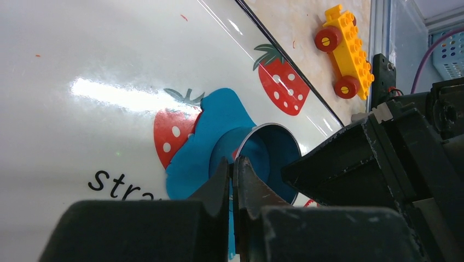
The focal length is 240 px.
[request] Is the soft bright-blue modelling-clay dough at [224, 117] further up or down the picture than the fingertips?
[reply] In the picture, the soft bright-blue modelling-clay dough at [224, 117] appears further up.
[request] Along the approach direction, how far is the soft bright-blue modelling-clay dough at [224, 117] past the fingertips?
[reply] Roughly 4.6 centimetres ahead of the tips.
